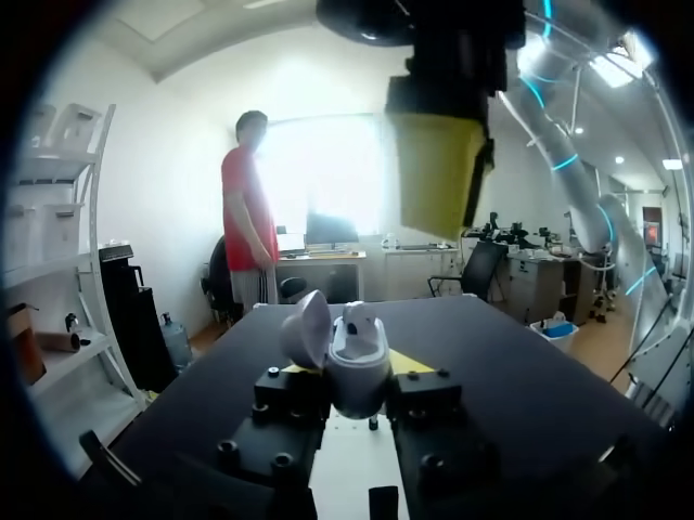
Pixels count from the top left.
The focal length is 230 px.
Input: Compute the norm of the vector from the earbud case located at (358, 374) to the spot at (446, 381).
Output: 3.5 cm
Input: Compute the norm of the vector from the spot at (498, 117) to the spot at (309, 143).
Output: 274.7 cm
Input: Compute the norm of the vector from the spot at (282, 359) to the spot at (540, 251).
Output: 185.1 cm
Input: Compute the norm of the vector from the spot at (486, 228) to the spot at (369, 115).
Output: 203.9 cm
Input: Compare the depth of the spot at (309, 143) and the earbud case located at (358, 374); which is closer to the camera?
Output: the earbud case located at (358, 374)
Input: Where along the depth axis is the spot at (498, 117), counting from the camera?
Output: 232.0 cm
